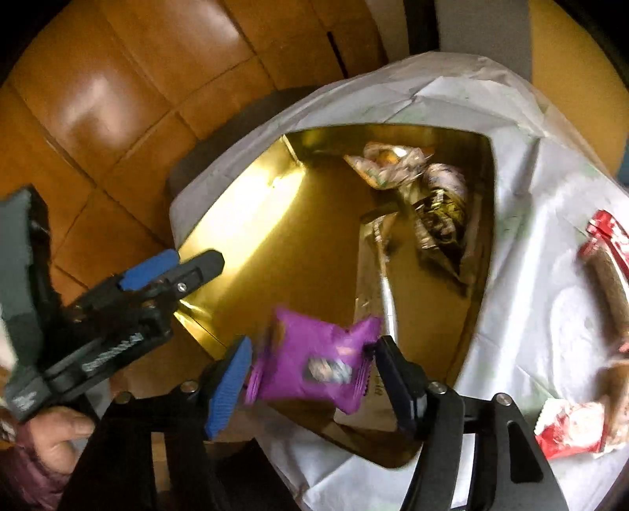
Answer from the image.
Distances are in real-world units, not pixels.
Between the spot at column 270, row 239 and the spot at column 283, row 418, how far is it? 7.1 in
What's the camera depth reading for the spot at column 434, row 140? 7.9 in
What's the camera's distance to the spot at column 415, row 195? 6.8 in
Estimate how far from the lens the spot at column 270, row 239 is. 10.2 in
